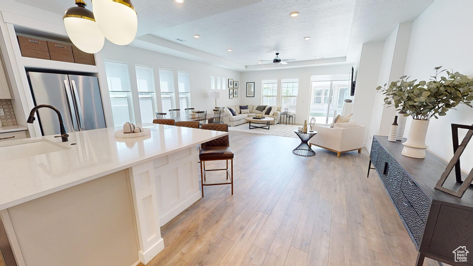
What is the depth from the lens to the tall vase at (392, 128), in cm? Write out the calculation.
Edge pixels: (395, 115), (391, 141)
Real size across the view ~ 36.5 cm
Size in pixels = sqrt((395 - 391)**2 + (141 - 115)**2) = 26 px
Focal length ~ 170 px
Distance = focal length * real size / size in pixels = 170 * 36.5 / 26 = 238.7 cm
